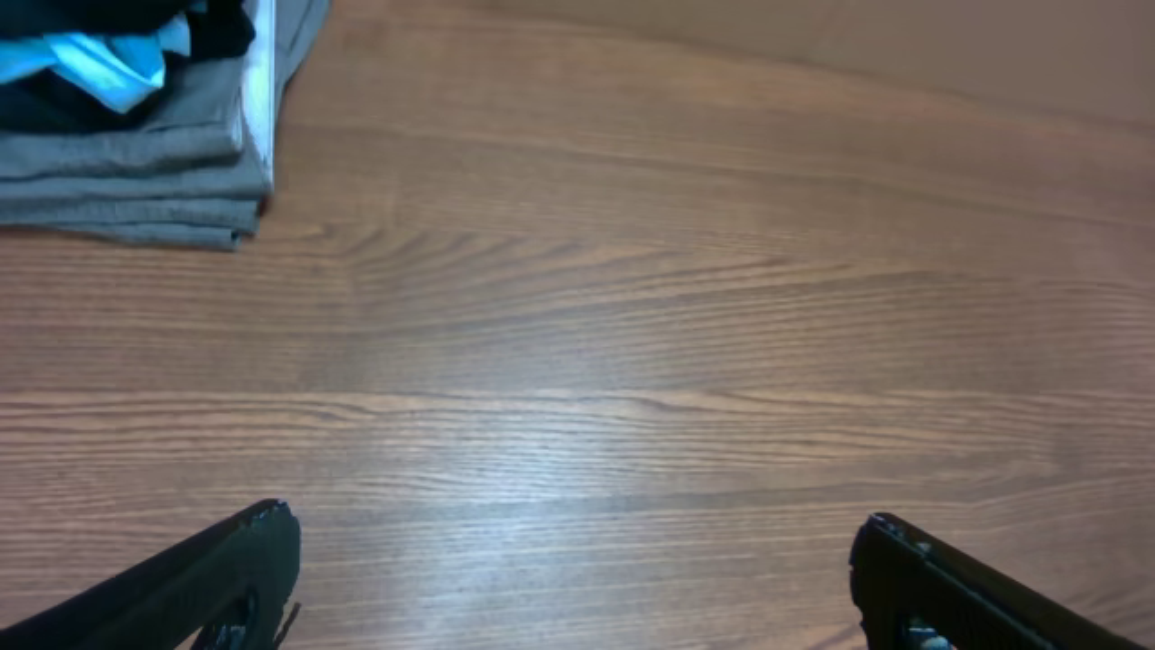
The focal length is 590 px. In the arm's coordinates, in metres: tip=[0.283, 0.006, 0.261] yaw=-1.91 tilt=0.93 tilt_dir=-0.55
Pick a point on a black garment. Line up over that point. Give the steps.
Black garment: at (46, 107)
Spot straight below the gripper: (444, 585)
Gap right in the image ≈ -0.239 m
Gap up in the image ≈ 0.227 m
Image right, in the arm's axes = (cos(yaw), sin(yaw)) = (cos(-1.91), sin(-1.91)) = (-0.333, -0.943)
Image up, in the arm's axes = (-sin(yaw), cos(yaw)) = (0.943, -0.333)
Move = gap right * image right + gap up * image up = -0.239 * (-0.333, -0.943) + 0.227 * (0.943, -0.333) = (0.294, 0.150) m
Target = tip + move = (0.283, 0.006) + (0.294, 0.150) = (0.577, 0.156) m
Distance to move = sqrt(0.294^2 + 0.150^2) = 0.330 m
Lined up already (within 0.02 m)? 0.330 >= 0.02, so no
